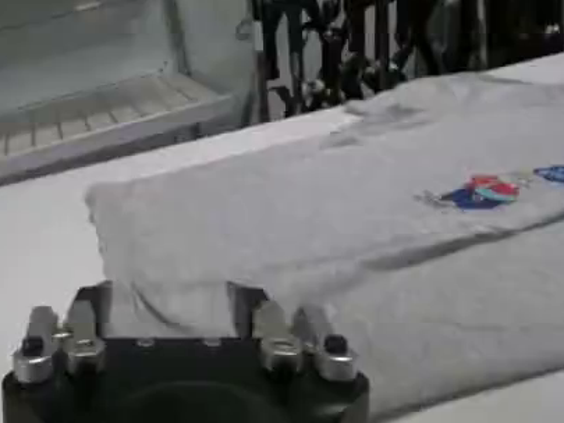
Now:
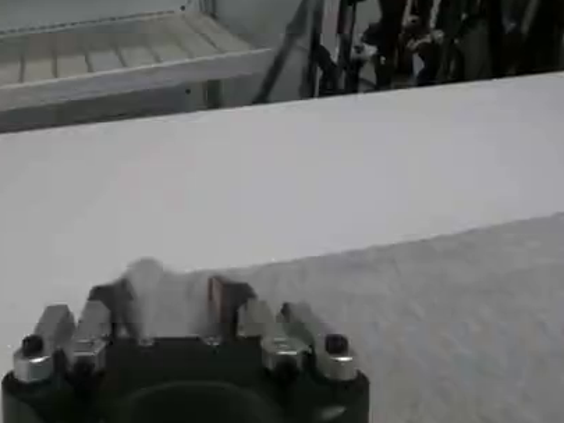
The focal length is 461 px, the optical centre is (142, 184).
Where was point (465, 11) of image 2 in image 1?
[402, 42]
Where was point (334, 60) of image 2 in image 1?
[292, 95]
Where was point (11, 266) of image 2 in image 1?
[52, 248]
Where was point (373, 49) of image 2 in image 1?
[322, 83]
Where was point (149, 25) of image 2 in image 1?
[134, 88]
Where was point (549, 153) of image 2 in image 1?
[401, 139]
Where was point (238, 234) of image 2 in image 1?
[193, 212]
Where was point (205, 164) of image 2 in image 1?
[173, 177]
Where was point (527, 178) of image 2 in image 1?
[381, 155]
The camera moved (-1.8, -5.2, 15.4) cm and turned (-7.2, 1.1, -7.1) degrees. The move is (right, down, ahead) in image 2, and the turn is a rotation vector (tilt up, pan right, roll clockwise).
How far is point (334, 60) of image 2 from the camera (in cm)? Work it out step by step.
In image 1: (292, 95)
Lens distortion: small
Corrected for the turn = (292, 95) rotated by (7.2, -1.1, 7.1) degrees = (300, 53)
Shift in x = 300 - 334 = -34 px
Pixels from centre = 300 - 142 = 158 px
Depth = (focal length * move right - pixels from centre * move ahead) / shift = (461 * (-1.8) - 158 * 15.4) / (-34) = (-829.8 - 2433.2) / (-34) = -3263 / (-34) = 96.0 cm
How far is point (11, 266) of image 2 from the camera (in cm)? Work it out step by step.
In image 1: (52, 248)
Lens distortion: small
Corrected for the turn = (52, 248) rotated by (7.2, -1.1, 7.1) degrees = (40, 178)
Shift in y = 178 - 266 = -88 px
Pixels from centre = 178 - 184 = -6 px
Depth = (focal length * move down - pixels from centre * move ahead) / shift = (461 * (-5.2) - (-6) * 15.4) / (-88) = (-2397.2 - (-92.4)) / (-88) = -2304.8 / (-88) = 26.2 cm
